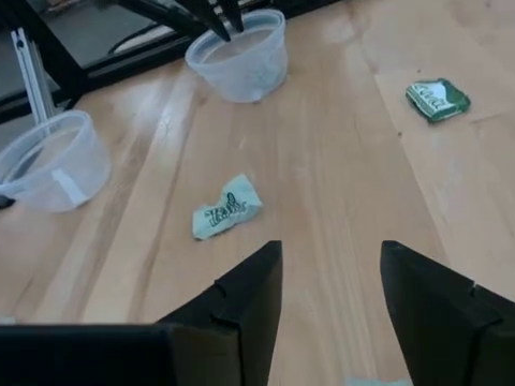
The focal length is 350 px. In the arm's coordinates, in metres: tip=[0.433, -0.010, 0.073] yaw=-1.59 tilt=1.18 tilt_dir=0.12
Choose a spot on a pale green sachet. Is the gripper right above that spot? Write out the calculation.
Pale green sachet: pixel (236, 208)
Where the gripper would land: (373, 348)
Offset right in the picture ~ -0.079 m
Offset up in the picture ~ 0.105 m
Picture right, in the arm's axes = (cos(yaw), sin(yaw)) = (cos(-1.59), sin(-1.59)) = (-0.019, -1.000)
Picture up, in the arm's axes = (-sin(yaw), cos(yaw)) = (1.000, -0.019)
Move = offset right * picture right + offset up * picture up = -0.079 * (-0.019, -1.000) + 0.105 * (1.000, -0.019) = (0.107, 0.077) m
Goal = tip + move = (0.433, -0.010) + (0.107, 0.077) = (0.540, 0.067) m
Distance to move = sqrt(0.107**2 + 0.077**2) = 0.132 m
Lined up (within 0.02 m)? 0.132 >= 0.02, so no
